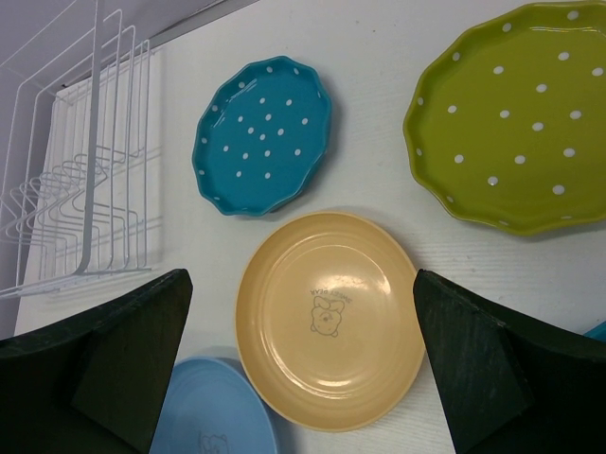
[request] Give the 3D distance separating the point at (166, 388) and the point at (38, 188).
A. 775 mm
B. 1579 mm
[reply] A
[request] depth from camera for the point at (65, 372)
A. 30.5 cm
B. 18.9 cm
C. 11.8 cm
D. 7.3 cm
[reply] D
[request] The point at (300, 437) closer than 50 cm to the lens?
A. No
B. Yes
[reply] B
